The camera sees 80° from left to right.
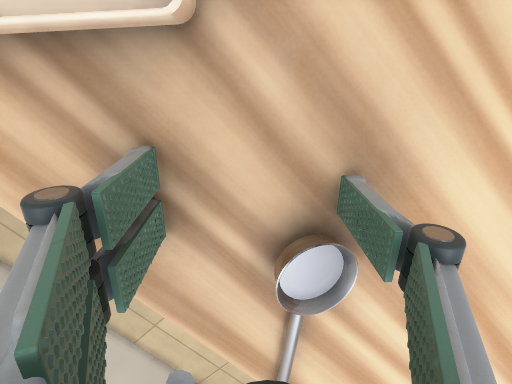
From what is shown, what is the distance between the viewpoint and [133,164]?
148 millimetres

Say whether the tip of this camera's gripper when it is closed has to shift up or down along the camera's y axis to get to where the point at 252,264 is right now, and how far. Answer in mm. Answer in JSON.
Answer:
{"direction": "down", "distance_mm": 42}

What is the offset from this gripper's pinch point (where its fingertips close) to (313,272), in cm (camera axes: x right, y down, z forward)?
(4.0, 4.5, 2.5)

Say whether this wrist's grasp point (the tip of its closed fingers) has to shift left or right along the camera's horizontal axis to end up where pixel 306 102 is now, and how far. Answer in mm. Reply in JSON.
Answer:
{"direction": "right", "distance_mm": 31}

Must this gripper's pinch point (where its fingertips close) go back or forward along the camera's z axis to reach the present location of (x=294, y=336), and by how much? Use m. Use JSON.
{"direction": "forward", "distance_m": 0.050}

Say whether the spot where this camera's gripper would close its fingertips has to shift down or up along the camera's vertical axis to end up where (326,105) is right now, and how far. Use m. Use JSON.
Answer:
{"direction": "up", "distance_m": 0.056}

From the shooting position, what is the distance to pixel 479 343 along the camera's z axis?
0.083 m

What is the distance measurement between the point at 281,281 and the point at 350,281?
47 millimetres

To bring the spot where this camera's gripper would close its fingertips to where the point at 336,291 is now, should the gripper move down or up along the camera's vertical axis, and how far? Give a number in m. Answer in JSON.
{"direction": "down", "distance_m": 0.060}

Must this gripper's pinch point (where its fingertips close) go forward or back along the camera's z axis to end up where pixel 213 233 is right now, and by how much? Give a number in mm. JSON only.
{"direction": "forward", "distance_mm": 26}

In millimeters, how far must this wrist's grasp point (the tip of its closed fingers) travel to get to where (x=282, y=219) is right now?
32

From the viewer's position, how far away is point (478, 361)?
3.05 inches

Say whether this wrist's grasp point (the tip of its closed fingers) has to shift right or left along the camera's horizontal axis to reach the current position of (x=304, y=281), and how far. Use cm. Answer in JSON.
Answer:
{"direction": "right", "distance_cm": 3.4}

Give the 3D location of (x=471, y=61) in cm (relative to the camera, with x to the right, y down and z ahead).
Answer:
(11.5, -6.9, 16.3)

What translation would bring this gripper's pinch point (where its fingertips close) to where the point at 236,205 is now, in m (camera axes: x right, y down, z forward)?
(-0.010, 0.001, 0.019)

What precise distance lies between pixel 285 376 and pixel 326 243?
0.435ft

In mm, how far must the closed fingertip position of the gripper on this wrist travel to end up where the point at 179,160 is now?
51

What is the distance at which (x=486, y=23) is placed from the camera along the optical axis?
15.6 cm

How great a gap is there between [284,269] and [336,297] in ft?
0.171

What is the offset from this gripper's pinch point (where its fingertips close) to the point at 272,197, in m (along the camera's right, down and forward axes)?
(0.013, -0.004, 0.017)
